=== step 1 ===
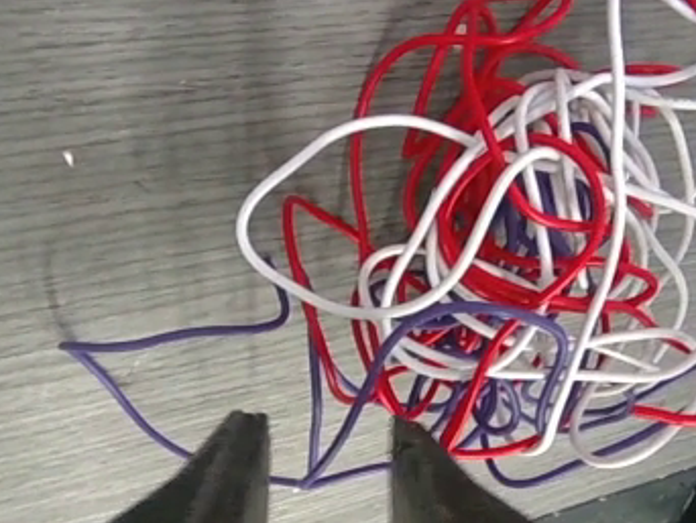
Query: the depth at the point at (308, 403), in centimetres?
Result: Roughly 21.1 centimetres.
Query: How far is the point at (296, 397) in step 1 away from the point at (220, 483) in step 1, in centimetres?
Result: Roughly 10.3 centimetres.
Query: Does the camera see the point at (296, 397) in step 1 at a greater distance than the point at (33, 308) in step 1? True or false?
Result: True.
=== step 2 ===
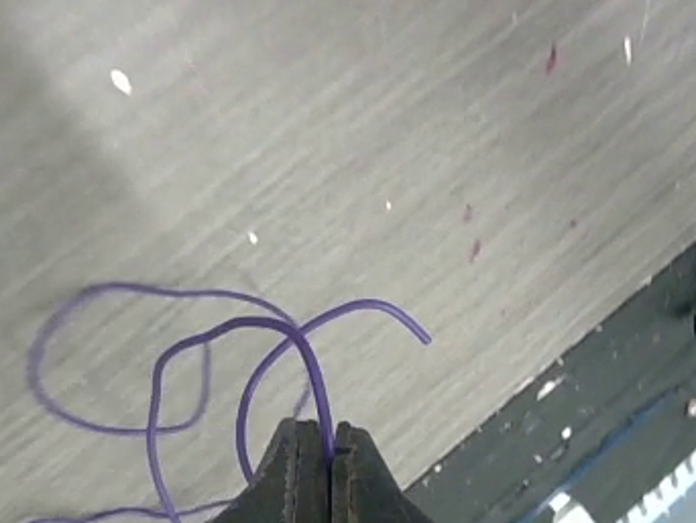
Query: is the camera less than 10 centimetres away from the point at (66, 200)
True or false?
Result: False.
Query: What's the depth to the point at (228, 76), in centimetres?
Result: Roughly 24.3 centimetres.
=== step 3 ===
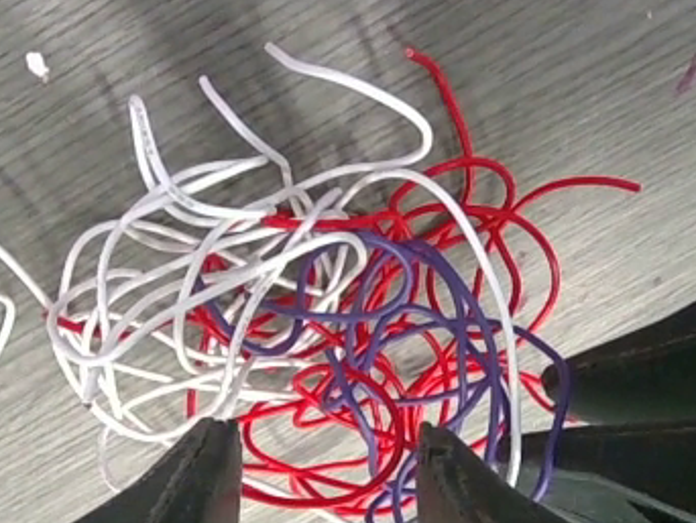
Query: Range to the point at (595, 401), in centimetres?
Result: Roughly 16.4 centimetres.
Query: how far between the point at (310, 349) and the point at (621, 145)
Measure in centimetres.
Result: Roughly 9.6 centimetres.
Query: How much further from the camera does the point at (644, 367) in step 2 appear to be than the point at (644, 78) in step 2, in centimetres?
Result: Roughly 4.9 centimetres.
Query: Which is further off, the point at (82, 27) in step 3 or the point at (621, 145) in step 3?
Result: The point at (621, 145) in step 3.
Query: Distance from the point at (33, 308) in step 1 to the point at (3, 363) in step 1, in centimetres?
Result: Roughly 1.5 centimetres.
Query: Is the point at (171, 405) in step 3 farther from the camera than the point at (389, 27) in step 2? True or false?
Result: False.
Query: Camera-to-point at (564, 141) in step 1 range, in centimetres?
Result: Roughly 13.4 centimetres.
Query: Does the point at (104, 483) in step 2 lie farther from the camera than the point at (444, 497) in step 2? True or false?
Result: False.
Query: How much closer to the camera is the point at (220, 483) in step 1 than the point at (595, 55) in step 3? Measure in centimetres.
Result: 8.6 centimetres.
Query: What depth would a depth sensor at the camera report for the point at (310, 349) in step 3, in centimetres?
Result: Roughly 18.6 centimetres.
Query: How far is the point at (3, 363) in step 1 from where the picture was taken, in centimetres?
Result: Roughly 16.6 centimetres.
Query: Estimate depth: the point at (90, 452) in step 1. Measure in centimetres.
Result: Roughly 19.0 centimetres.
